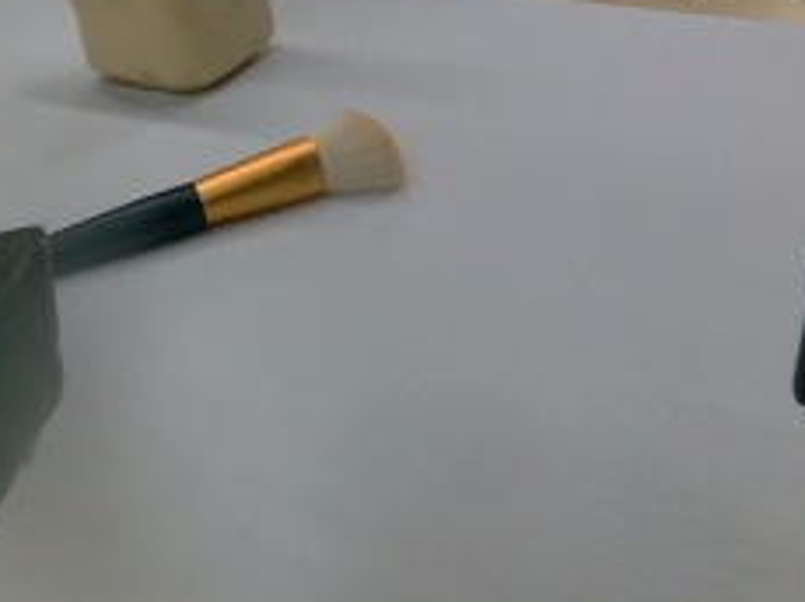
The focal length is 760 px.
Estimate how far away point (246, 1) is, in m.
0.377
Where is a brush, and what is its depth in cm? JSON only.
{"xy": [344, 159], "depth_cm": 28.0}
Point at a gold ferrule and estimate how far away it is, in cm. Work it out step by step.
Position in the image: (278, 176)
Endpoints: (205, 202), (321, 163)
Apparent size = √((321 - 205)² + (202 - 163)²) = 122 px
Actual size ≈ 4.4 cm
Depth = focal length × actual size / apparent size = 760 × 4.4 / 122 = 27.4 cm
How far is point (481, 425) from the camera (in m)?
0.193
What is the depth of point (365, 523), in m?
0.172
